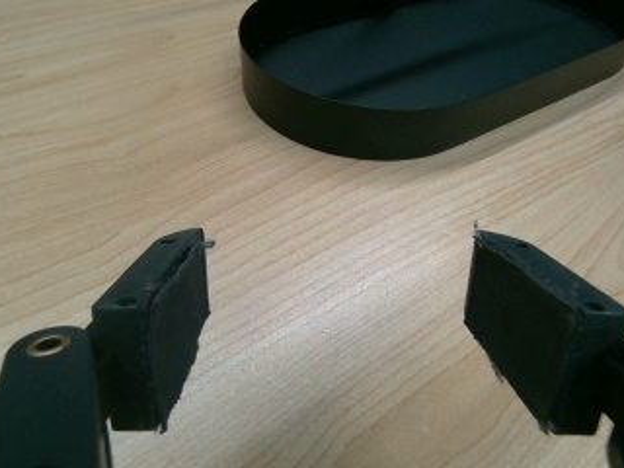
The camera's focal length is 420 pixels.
1. depth check: the point at (447, 353) vs the point at (242, 127), which is farther
The point at (242, 127).
2. Depth estimate for the point at (408, 348), please.
152 mm.
3. the depth at the point at (492, 53)?
292 mm.
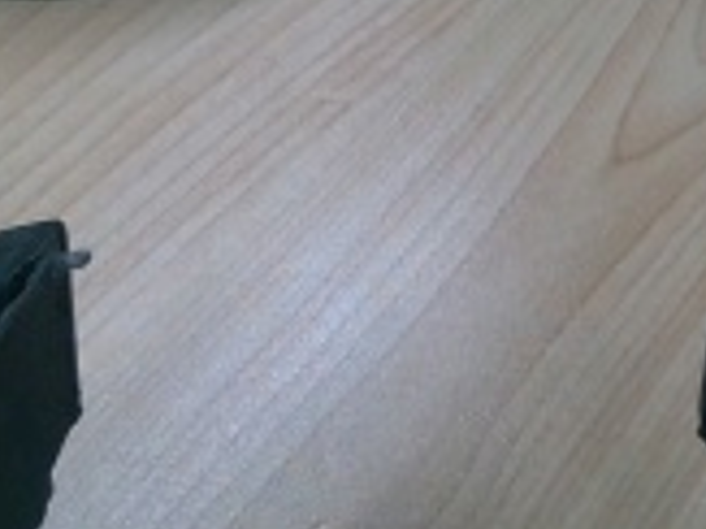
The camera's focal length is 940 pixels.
4. depth check: the point at (357, 305) vs the point at (15, 284), which is farther
The point at (357, 305).
5. Depth estimate for the point at (270, 457), please.
142 mm.
6. the depth at the point at (656, 6)?
191 mm.
